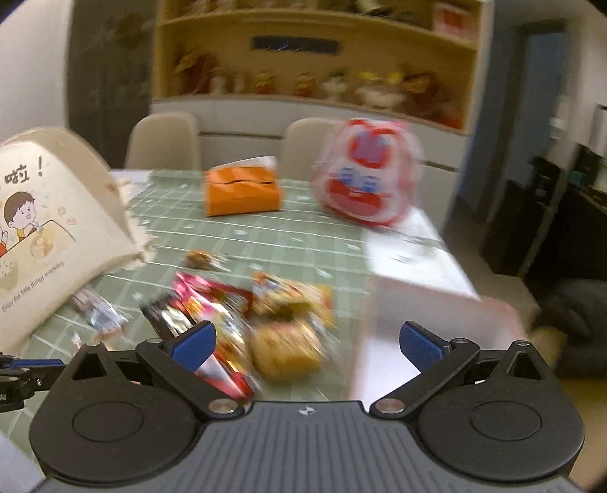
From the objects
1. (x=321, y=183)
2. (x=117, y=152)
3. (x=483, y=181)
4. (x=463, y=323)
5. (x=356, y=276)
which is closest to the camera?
(x=463, y=323)

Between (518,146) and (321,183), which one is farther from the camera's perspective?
(518,146)

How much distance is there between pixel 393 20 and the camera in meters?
0.94

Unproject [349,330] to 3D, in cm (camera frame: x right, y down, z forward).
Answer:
(5.0, 8.9, 33.4)

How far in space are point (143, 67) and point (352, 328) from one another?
5.780 feet

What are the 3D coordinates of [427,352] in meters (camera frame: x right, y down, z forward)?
(0.046, 0.037, 0.098)

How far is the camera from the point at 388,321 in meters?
0.34

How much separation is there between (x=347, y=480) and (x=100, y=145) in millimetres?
2046

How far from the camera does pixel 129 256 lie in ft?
1.25

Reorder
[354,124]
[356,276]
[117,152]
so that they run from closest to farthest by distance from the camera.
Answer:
[356,276] → [354,124] → [117,152]

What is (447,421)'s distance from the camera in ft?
0.16

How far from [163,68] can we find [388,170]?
4.843 feet

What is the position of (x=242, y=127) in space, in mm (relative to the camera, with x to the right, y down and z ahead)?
(-325, -639, 1272)

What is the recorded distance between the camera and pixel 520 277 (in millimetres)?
1927

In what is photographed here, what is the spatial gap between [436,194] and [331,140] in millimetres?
1021

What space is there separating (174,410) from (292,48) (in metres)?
1.68

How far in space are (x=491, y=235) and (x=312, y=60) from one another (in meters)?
1.92

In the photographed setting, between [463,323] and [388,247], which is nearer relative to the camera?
[463,323]

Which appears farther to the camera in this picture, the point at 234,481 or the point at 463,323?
the point at 463,323

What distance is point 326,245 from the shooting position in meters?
0.49

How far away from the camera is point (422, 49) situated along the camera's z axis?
114.5cm

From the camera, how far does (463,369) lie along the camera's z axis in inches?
2.80

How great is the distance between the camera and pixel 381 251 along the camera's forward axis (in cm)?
49.1
